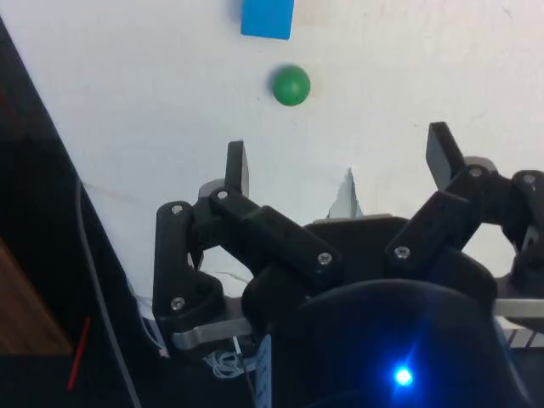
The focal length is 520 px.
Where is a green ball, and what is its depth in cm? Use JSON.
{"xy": [291, 82], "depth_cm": 56.6}
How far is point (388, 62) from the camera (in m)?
0.58
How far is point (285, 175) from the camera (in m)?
0.71
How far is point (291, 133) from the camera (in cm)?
66.0
